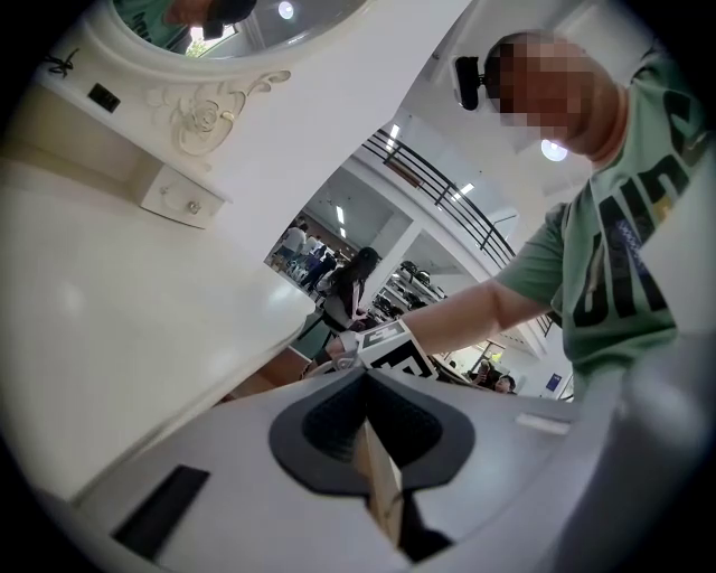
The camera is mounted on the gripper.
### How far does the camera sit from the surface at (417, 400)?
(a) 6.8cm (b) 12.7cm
a

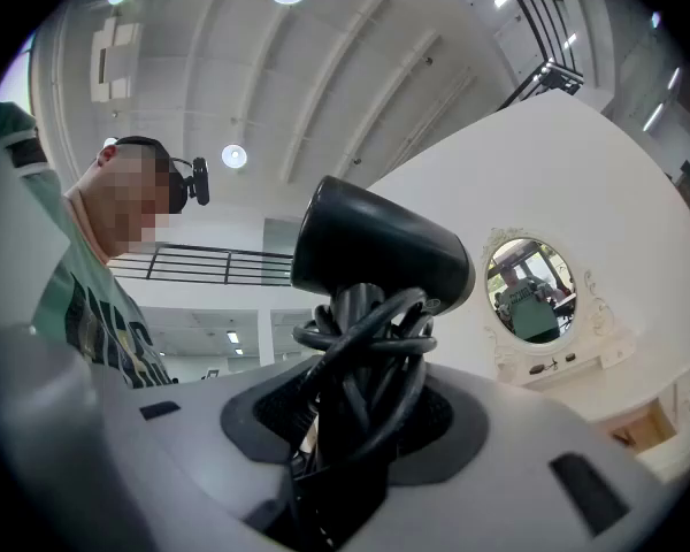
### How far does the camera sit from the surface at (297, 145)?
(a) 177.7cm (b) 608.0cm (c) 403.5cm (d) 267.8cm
c

